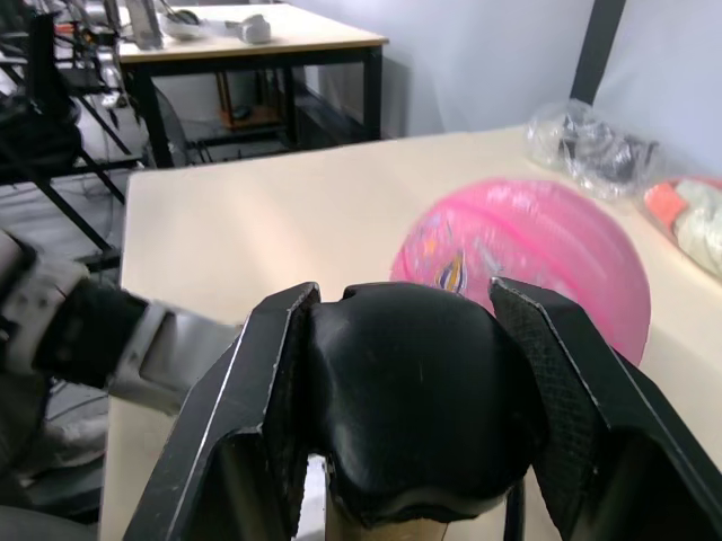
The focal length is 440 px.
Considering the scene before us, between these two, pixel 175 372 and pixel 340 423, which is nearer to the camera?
pixel 340 423

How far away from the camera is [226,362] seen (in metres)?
0.07

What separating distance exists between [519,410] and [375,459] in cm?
2.4

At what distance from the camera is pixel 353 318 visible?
0.08m

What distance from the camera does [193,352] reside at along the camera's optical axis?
0.880 feet

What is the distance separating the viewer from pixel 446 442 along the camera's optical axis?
6.4 centimetres

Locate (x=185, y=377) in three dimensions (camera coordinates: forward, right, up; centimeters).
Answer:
(26.0, -10.3, -6.5)

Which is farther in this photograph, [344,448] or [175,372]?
[175,372]

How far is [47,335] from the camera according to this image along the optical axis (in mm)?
235

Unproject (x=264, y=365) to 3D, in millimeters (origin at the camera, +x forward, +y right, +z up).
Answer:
(65, -14, -15)

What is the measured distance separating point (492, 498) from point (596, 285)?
21.0 cm

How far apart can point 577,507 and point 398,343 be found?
0.112 feet

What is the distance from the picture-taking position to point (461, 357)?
0.237 ft

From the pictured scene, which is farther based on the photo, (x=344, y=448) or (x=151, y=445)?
(x=151, y=445)

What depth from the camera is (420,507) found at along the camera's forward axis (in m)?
0.06

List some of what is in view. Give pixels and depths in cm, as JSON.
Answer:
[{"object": "black handle", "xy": [413, 395], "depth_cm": 6.7}]

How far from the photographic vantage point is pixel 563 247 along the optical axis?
0.25 meters
